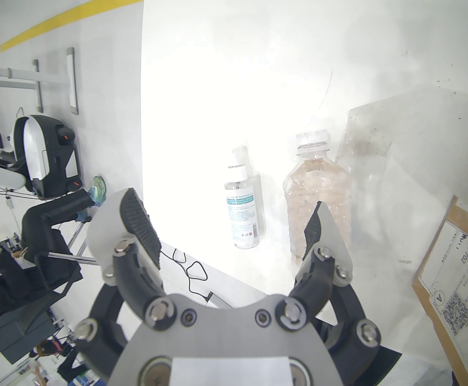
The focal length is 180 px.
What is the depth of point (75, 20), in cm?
109.1
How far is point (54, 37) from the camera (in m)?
1.24
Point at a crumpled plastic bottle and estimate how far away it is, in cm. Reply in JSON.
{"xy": [318, 182], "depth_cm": 17.6}
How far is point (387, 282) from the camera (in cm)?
21.0
